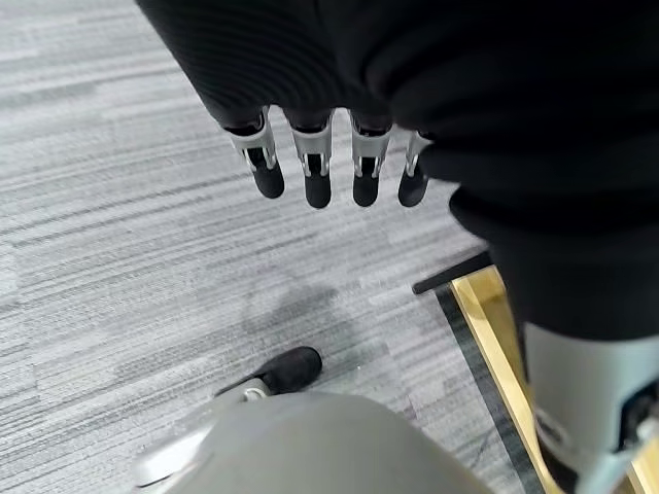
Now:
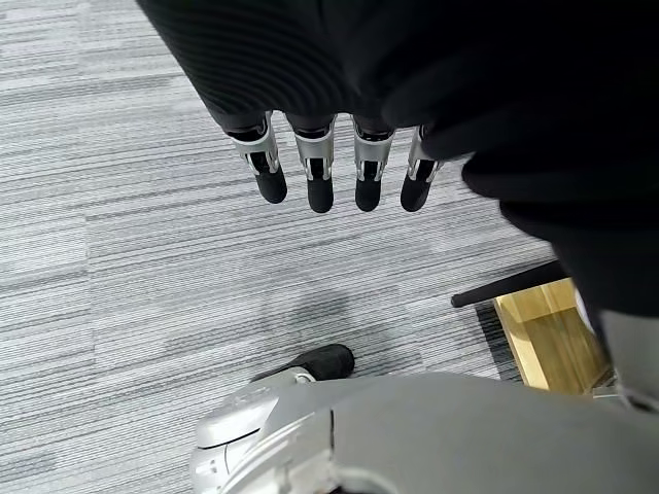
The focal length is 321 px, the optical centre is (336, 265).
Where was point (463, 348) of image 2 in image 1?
[427, 333]
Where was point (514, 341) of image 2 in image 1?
[472, 321]
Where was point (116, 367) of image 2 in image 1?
[64, 402]
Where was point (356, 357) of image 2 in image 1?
[323, 357]
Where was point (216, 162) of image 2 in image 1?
[154, 170]
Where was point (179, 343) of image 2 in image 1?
[131, 367]
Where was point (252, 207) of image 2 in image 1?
[200, 215]
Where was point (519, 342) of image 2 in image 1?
[477, 322]
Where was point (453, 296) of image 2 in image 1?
[413, 285]
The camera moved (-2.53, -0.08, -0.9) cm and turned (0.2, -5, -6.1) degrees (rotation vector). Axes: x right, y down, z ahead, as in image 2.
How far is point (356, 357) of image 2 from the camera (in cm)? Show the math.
Same point in image 1: (323, 357)
Lens distortion: small
Corrected for the turn = (323, 357) rotated by (-0.2, 5, 6.1) degrees = (341, 358)
Disparity in x = 341 - 356 = -15 px
Pixels from centre = 341 - 336 = 5 px
Depth = (focal length × move right - pixels from centre × move ahead) / disparity = (321 × (-2.53) - 5 × (-0.9)) / (-15) = (-812.13 - (-4.5)) / (-15) = -807.63 / (-15) = 53.8 cm
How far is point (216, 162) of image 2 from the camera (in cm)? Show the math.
Same point in image 1: (154, 170)
Lens distortion: small
Corrected for the turn = (154, 170) rotated by (-0.2, 5, 6.1) degrees = (200, 159)
Disparity in x = 200 - 216 = -16 px
Pixels from centre = 200 - 336 = -136 px
Depth = (focal length × move right - pixels from centre × move ahead) / disparity = (321 × (-2.53) - (-136) × (-0.9)) / (-16) = (-812.13 - 122.4) / (-16) = -934.53 / (-16) = 58.4 cm
